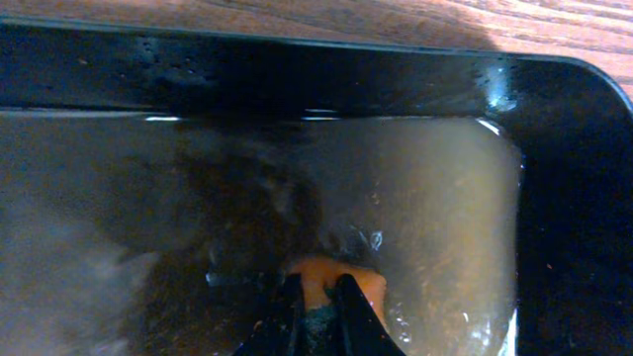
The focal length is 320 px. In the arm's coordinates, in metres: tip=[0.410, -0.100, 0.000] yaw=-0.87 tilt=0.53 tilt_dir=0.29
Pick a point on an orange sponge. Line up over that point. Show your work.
Orange sponge: pixel (331, 277)
Where the gripper would land: (316, 292)
Error right in the image ≈ 0.004 m
Error up in the image ≈ 0.005 m
Image right, in the arm's axes = (cos(yaw), sin(yaw)) = (cos(-0.87), sin(-0.87)) = (0.645, -0.764)
Image up, in the arm's axes = (-sin(yaw), cos(yaw)) = (0.764, 0.645)
Move = error right · image right + error up · image up = 0.004 · (0.645, -0.764) + 0.005 · (0.764, 0.645) = (0.006, 0.000) m
New position = tip + move = (0.410, -0.100) + (0.006, 0.000) = (0.416, -0.100) m
Length of the move = √(0.006² + 0.000²) = 0.006 m
Lined up before the move (within 0.02 m)? 0.006 < 0.02, so yes
